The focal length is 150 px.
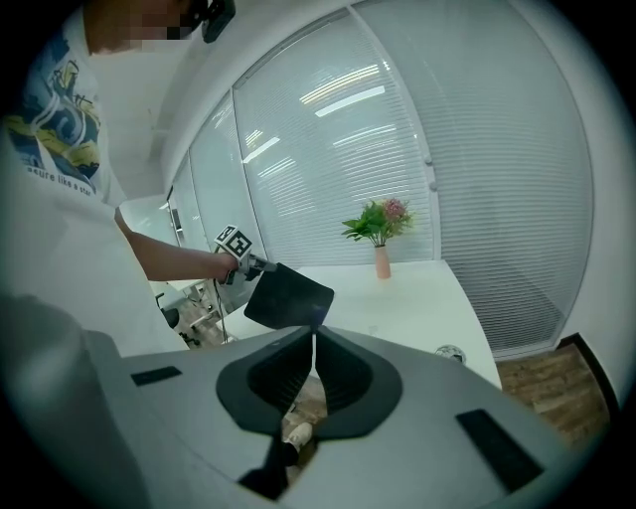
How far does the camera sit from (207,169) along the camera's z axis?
136.1 cm

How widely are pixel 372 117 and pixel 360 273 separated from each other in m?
0.762

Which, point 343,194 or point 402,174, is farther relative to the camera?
point 343,194

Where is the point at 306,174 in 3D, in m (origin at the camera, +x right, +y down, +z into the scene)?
(-0.063, -0.448, 0.815)

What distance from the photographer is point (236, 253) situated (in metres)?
0.355

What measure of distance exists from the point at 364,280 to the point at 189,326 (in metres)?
2.724

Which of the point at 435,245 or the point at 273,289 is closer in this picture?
the point at 273,289

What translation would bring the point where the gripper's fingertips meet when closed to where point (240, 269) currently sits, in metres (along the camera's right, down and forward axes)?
(-0.199, -0.003, 0.270)

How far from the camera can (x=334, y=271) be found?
2.593ft

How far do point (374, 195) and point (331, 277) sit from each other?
454 millimetres

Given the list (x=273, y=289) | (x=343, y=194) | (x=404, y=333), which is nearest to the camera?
(x=404, y=333)

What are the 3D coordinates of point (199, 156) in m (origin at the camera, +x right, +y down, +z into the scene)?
(-1.489, -1.195, 1.408)

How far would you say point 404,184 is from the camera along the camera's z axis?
1.945ft

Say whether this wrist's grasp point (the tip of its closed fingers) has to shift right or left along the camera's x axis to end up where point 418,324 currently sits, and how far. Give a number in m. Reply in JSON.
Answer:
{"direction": "right", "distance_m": 0.263}

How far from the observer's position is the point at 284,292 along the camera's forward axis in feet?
1.593

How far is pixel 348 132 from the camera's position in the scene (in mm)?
633

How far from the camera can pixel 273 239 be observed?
109.6cm

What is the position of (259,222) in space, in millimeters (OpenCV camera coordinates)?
(-452, -229, 1121)

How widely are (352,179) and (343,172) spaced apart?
0.062 meters

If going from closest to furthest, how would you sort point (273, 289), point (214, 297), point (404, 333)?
point (404, 333), point (273, 289), point (214, 297)

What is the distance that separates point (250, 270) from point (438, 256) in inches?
30.92

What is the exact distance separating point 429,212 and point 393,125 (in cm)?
43.4

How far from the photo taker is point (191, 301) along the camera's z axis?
102.61 inches

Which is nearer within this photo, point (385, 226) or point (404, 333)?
point (404, 333)

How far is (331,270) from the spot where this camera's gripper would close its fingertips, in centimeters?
70.7

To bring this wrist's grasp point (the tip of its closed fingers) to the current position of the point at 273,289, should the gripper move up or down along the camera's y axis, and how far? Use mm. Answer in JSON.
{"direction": "down", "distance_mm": 74}

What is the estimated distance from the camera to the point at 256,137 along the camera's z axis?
2.976 ft
